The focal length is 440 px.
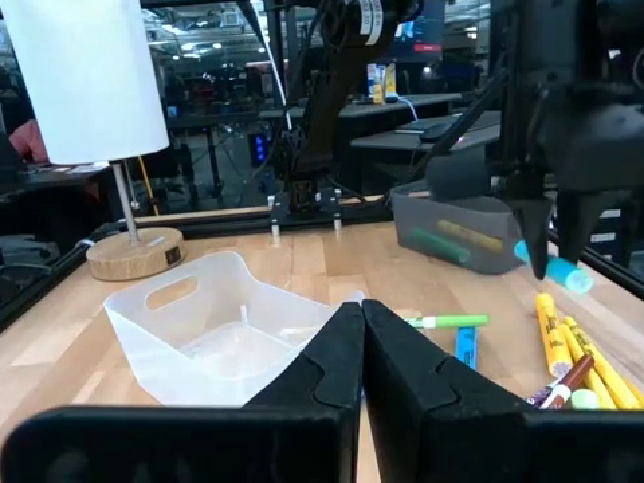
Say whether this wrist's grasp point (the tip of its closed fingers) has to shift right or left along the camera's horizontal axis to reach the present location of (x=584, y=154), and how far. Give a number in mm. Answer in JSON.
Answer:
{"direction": "right", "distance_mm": 151}

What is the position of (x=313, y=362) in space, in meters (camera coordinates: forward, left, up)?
(0.072, 0.001, -0.020)

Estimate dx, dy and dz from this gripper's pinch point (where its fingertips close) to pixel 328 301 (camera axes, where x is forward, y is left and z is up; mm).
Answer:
(404, 3, -50)

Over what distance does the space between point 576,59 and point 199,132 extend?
324.9 cm

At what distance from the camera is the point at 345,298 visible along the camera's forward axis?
51.8cm

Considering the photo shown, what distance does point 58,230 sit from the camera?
87.37 inches

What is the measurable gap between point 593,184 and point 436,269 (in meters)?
0.317

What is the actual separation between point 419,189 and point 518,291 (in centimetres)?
22.7

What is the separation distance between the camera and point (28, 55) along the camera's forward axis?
1.653 feet

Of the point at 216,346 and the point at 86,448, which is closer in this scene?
the point at 86,448

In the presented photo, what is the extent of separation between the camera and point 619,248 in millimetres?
811

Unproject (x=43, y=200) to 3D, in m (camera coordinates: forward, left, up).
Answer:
(2.156, 1.391, 0.205)

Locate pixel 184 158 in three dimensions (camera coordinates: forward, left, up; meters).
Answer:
(3.235, 1.024, 0.614)

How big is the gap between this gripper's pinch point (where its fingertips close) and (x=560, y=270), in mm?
285

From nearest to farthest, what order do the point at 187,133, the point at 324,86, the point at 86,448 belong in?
1. the point at 86,448
2. the point at 324,86
3. the point at 187,133

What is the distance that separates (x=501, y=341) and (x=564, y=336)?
54 millimetres

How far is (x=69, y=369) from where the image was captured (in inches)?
16.44

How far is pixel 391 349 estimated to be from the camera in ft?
0.255

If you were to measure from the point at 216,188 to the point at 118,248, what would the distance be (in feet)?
9.147

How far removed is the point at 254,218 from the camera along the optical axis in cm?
80.4

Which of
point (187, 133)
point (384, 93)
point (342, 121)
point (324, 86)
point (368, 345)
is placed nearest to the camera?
point (368, 345)

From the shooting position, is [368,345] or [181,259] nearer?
[368,345]

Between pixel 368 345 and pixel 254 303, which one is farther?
pixel 254 303

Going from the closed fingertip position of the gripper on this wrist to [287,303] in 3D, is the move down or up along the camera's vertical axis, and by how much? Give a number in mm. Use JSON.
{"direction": "down", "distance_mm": 38}

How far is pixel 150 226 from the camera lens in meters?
0.787

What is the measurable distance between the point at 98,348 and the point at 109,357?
0.089 ft

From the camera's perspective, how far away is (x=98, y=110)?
0.532 m
